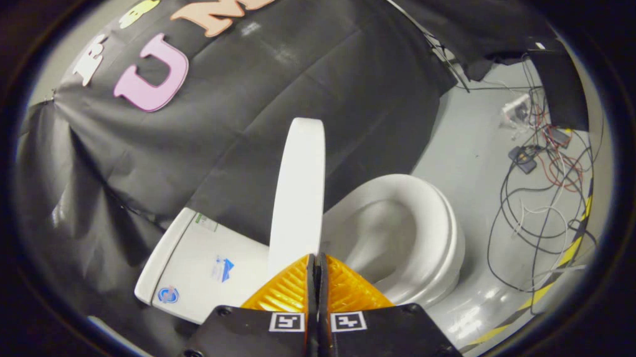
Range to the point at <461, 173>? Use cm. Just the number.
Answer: 62.5
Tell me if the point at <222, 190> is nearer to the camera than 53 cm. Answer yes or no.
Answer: no
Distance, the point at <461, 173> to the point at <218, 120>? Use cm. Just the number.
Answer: 88.5
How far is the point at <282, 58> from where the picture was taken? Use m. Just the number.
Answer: 0.562
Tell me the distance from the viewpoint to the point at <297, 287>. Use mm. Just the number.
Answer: 98
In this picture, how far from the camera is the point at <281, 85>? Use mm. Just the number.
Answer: 599
